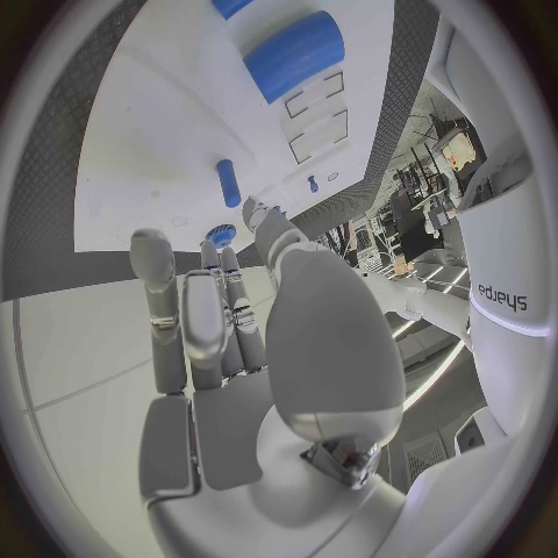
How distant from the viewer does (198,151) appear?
0.12 metres

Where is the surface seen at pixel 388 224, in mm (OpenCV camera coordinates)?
(2746, -1020, 3050)

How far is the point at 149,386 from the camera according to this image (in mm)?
694

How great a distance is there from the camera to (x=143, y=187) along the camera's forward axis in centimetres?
11.5

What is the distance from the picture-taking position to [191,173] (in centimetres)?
13.7

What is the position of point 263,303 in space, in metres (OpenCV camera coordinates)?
(-0.100, 0.190, 1.412)

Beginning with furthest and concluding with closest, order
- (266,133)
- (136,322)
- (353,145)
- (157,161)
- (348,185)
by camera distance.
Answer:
(136,322) → (348,185) → (353,145) → (266,133) → (157,161)

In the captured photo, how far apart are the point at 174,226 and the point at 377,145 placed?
1.171 ft

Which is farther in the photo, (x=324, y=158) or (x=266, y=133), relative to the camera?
(x=324, y=158)

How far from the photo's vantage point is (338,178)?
0.27 m

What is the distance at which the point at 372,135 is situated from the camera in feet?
0.57

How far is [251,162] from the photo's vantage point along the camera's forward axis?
0.16m

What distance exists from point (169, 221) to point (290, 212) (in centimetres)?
24.2

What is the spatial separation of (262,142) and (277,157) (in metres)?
0.03

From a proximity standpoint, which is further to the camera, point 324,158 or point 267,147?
point 324,158

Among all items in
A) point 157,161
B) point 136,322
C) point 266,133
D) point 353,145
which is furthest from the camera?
point 136,322

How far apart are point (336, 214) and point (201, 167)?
1.585ft

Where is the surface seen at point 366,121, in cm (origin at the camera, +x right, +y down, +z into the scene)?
(12.5, -17.0, 14.7)

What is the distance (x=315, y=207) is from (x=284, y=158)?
0.23 meters

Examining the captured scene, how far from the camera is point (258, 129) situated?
12.8 centimetres

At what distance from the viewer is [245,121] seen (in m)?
0.11

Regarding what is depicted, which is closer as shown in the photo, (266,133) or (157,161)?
(157,161)

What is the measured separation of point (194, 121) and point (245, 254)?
1.379 ft
